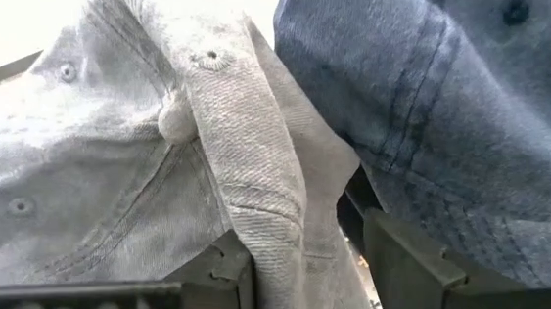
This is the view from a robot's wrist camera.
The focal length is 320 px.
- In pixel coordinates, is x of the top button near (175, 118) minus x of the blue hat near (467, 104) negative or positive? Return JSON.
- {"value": "negative"}
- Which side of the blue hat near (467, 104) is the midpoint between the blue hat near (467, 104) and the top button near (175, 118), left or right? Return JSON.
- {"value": "left"}
